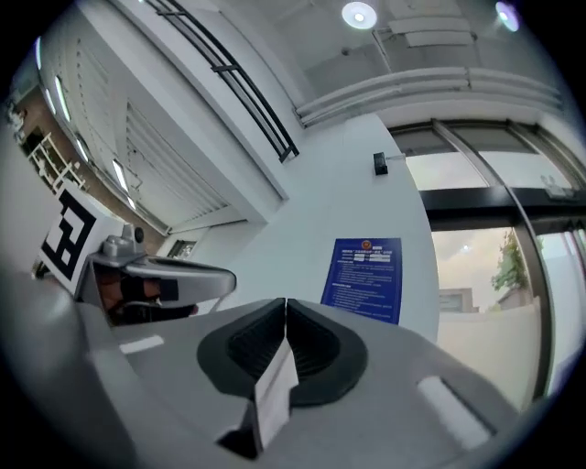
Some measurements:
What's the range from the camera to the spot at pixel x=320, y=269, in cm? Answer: 62.1 centimeters, roughly.
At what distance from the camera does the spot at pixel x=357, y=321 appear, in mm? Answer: Estimated at 67 millimeters.
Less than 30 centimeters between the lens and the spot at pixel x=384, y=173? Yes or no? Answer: no
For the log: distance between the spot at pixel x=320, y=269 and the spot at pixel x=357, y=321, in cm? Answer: Roughly 57.5 centimeters.
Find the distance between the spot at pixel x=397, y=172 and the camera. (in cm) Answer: It's 71.2 centimeters away.
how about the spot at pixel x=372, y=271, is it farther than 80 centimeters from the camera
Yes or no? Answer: no
